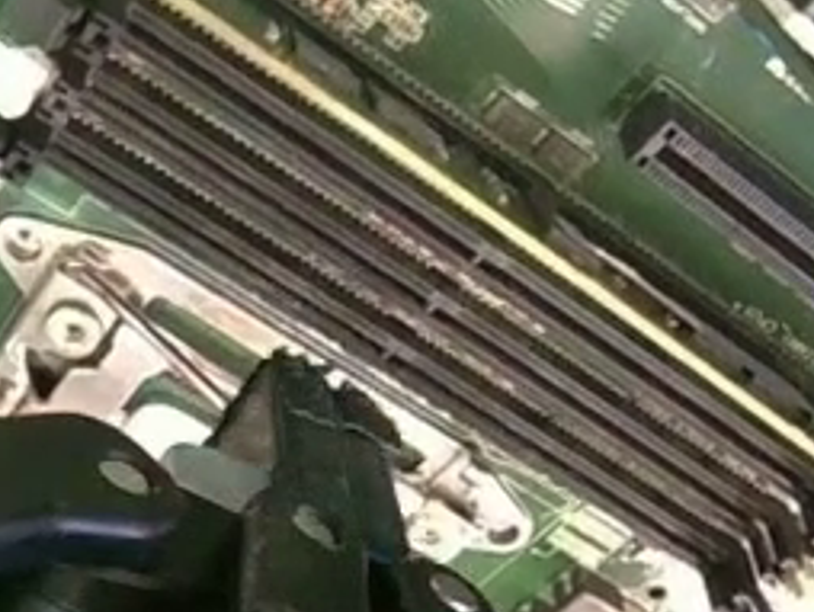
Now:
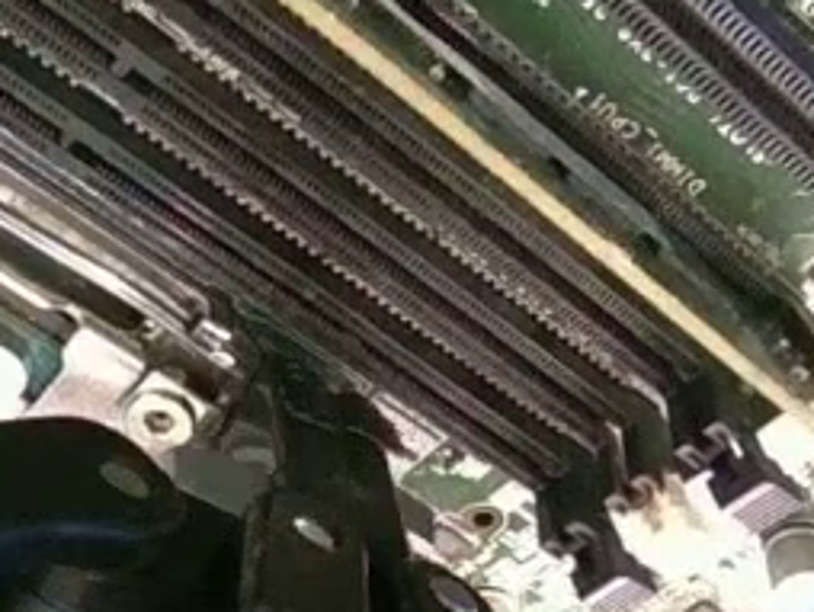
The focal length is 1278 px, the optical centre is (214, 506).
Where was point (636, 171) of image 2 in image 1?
[775, 352]
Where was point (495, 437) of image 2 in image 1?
[670, 534]
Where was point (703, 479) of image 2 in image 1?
out of view
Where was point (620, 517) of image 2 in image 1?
[770, 588]
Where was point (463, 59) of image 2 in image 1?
[658, 288]
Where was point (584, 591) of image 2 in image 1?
out of view
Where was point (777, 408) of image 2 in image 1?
out of view
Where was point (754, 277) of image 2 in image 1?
out of view
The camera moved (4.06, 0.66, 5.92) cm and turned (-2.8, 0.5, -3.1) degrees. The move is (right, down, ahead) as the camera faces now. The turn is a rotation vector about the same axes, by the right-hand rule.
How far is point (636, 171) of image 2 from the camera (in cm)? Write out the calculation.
Same point in image 1: (775, 352)
Lens distortion: small
Corrected for the turn = (775, 352) rotated by (2.8, -0.5, 3.1) degrees = (775, 319)
Parallax in y = 319 − 171 = 148 px
Pixels from centre = 319 − 506 = -187 px
Depth = (focal length × move down − pixels from centre × move ahead) ÷ parallax = (1278 × 0.66 − (-187) × 5.92) ÷ 148 = (843.48 − (-1107.04)) ÷ 148 = 1950.52 ÷ 148 = 13.2 cm
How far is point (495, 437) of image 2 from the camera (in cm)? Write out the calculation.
Same point in image 1: (670, 534)
Lens distortion: small
Corrected for the turn = (670, 534) rotated by (2.8, -0.5, 3.1) degrees = (657, 496)
Parallax in x = 657 − 495 = 162 px
Pixels from centre = 657 − 214 = 443 px
Depth = (focal length × move right − pixels from centre × move ahead) ÷ parallax = (1278 × 4.06 − 443 × 5.92) ÷ 162 = (5188.68 − 2622.56) ÷ 162 = 2566.12 ÷ 162 = 15.8 cm
